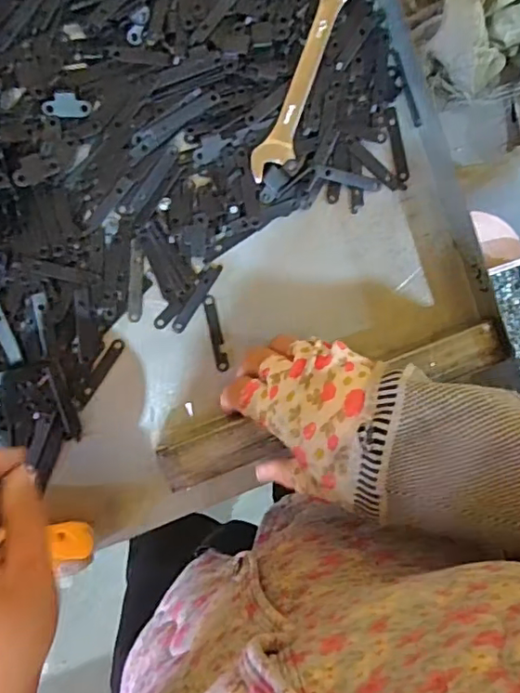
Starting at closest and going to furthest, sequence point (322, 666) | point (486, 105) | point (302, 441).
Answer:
point (322, 666) → point (302, 441) → point (486, 105)

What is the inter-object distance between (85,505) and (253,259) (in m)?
0.203

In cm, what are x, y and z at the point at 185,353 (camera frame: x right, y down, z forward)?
(-5.1, 0.5, 39.0)

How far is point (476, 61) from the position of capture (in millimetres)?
1093

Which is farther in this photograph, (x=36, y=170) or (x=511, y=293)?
(x=511, y=293)

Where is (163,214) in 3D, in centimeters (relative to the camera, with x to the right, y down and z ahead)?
(-6.3, -8.7, 37.6)

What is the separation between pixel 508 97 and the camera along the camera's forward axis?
1194mm

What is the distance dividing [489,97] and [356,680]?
4.163ft

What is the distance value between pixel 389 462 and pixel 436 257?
169 mm

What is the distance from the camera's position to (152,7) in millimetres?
361

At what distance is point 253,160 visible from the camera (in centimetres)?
37.2

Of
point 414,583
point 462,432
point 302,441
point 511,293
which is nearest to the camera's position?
point 414,583

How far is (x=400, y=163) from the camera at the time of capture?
0.391 meters

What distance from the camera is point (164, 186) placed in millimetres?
377

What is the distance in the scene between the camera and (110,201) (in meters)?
0.376

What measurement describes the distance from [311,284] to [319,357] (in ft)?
0.249

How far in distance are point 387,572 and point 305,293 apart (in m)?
0.186

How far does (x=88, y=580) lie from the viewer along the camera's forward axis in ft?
4.033

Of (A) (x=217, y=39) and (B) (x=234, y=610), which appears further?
(A) (x=217, y=39)

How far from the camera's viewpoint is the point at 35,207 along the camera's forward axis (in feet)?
1.191

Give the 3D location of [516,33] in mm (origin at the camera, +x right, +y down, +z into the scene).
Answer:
(521, -633, 1133)

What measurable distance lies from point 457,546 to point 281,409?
0.135 m

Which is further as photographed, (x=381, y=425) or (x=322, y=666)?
(x=381, y=425)
